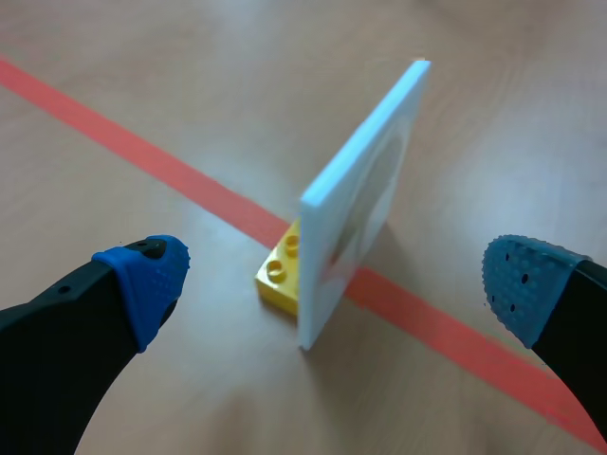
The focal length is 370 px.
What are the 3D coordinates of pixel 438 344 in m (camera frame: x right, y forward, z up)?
(0.061, 0.172, -0.051)

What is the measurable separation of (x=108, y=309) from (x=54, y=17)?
328 millimetres

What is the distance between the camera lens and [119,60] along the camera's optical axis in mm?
272

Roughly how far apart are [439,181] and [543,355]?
0.148m

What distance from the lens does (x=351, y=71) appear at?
0.894 feet

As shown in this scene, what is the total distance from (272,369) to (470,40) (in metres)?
0.294

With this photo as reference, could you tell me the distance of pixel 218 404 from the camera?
15.7cm

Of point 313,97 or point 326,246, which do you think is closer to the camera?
point 326,246

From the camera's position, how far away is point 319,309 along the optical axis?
0.490 ft

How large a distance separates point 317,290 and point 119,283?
6.6 cm

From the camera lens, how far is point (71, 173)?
217 mm

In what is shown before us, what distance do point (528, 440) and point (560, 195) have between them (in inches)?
5.51

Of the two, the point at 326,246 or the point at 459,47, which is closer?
the point at 326,246

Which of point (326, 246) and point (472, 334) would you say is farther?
point (472, 334)

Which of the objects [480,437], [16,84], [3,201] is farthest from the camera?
[16,84]

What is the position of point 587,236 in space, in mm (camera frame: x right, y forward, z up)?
(156, 205, -1)

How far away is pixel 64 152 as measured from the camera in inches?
8.87

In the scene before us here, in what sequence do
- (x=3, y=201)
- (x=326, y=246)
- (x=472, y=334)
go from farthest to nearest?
(x=3, y=201) → (x=472, y=334) → (x=326, y=246)

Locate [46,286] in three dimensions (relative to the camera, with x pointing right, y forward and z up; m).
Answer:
(-0.127, 0.181, -0.025)

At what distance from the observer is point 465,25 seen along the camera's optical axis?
30.8 centimetres

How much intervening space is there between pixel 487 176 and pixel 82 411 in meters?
0.227

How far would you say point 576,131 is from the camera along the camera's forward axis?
248 mm

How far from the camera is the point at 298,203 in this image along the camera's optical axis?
21.1cm
